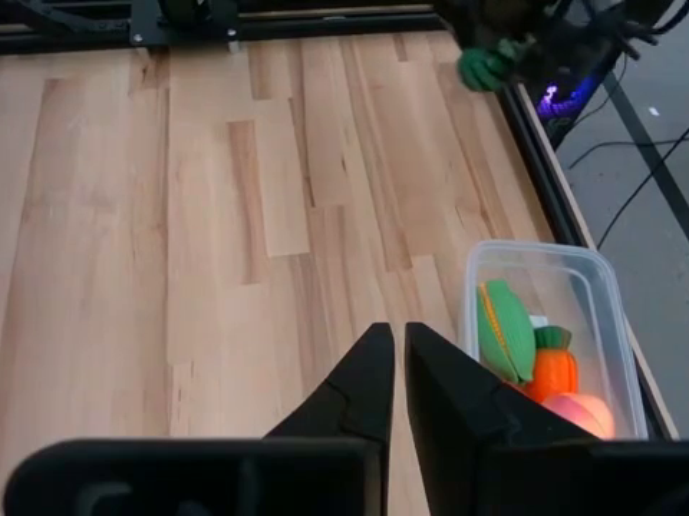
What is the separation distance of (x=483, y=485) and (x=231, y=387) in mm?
363

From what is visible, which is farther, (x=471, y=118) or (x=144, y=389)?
(x=471, y=118)

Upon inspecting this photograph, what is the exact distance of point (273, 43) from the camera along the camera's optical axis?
597 mm

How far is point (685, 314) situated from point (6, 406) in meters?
1.62

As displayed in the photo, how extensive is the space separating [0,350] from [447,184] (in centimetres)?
45.0

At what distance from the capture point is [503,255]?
0.38 m

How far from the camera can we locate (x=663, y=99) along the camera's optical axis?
5.751 ft

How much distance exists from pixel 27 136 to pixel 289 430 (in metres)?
0.58

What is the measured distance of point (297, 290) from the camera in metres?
0.44

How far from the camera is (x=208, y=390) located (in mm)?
397

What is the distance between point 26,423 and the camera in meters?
0.38

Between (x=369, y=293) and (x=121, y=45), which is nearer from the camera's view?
(x=369, y=293)

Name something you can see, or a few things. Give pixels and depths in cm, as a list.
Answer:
- orange carrot (553, 364): 37.9 cm

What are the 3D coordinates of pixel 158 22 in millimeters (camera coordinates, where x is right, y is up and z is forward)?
(-223, 284, 566)

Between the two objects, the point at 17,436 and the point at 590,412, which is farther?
the point at 17,436

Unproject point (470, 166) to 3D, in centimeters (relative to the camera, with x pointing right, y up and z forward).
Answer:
(14.2, 10.2, 52.2)

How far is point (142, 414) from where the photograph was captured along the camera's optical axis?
0.39 meters

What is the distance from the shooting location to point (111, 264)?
1.461 ft
